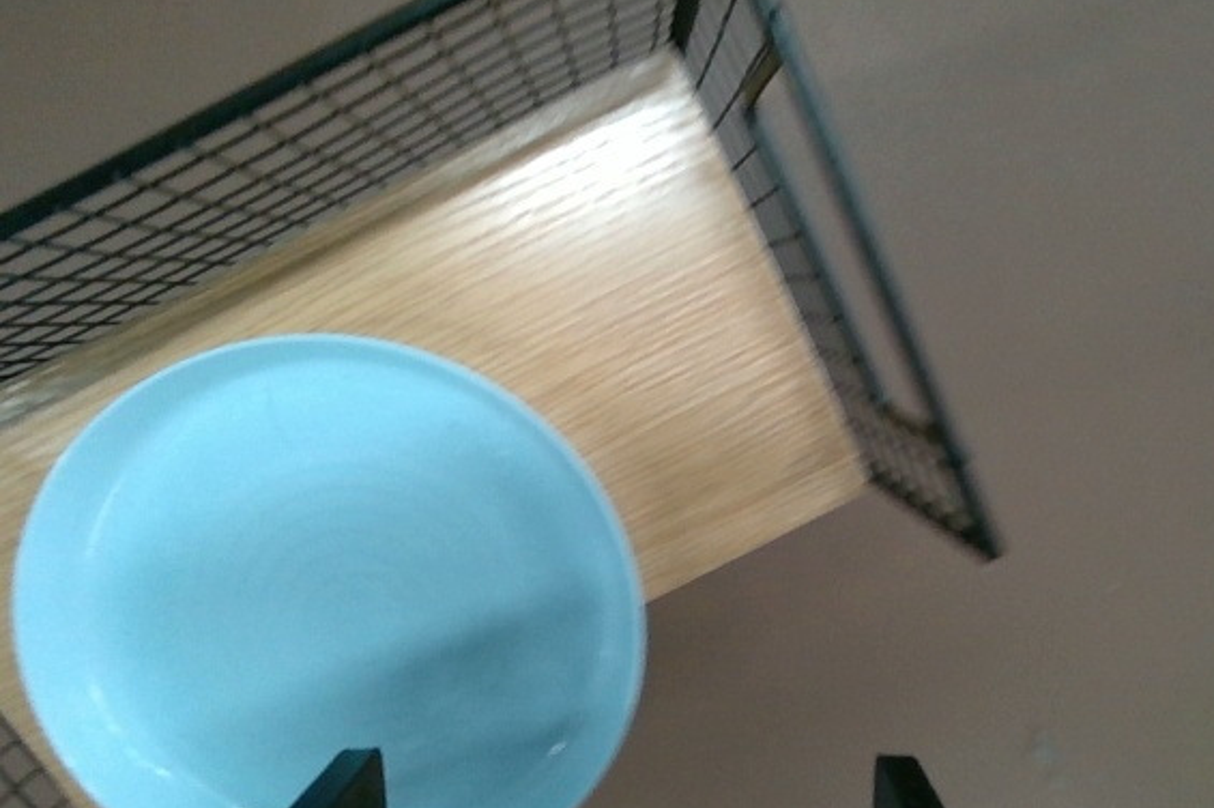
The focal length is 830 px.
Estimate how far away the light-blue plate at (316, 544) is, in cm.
22.5
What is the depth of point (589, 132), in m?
0.248
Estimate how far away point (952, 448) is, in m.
0.190
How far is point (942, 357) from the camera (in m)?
0.436
